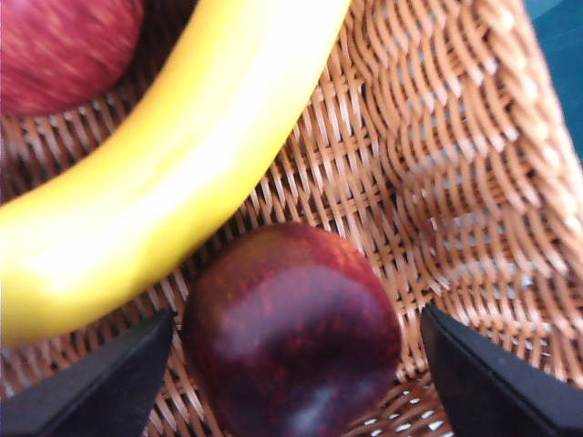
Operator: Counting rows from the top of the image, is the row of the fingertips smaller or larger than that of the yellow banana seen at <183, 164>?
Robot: The row number is larger for the fingertips.
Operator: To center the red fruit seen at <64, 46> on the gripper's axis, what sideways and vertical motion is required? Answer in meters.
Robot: The in-plane displacement from the gripper axis to the red fruit seen at <64, 46> amounts to 0.060m to the left and 0.075m up.
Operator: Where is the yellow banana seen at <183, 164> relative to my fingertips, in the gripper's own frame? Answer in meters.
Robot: The gripper should go 0.032m to the left, 0.045m up and 0.006m forward.
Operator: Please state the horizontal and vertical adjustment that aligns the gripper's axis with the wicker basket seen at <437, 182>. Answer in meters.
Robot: The sideways and vertical offset from the gripper's axis to the wicker basket seen at <437, 182> is 0.048m to the right and 0.032m up.
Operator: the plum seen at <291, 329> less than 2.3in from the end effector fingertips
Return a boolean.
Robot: true
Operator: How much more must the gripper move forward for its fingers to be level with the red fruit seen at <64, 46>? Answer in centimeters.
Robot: The red fruit seen at <64, 46> is 0.9cm ahead.
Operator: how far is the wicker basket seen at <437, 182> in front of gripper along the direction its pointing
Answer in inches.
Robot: The wicker basket seen at <437, 182>: 1.4in.
